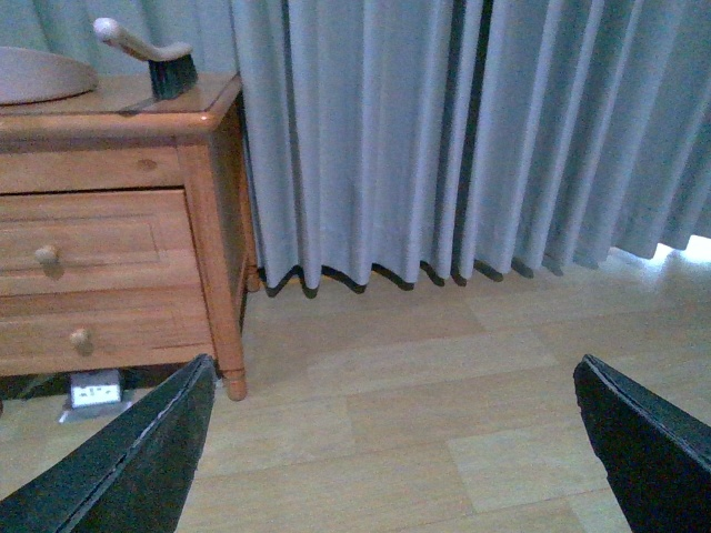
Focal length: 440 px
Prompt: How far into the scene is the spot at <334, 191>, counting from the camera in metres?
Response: About 0.937 m from the camera.

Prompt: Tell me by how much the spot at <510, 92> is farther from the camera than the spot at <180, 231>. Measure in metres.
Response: 0.265 m farther.

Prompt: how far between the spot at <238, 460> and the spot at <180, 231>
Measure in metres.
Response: 0.381 m or so.

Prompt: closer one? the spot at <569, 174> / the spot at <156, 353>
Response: the spot at <156, 353>

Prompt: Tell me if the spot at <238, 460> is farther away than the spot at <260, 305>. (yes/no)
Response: no

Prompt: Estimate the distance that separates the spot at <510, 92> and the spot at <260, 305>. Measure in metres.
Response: They're about 0.731 m apart.

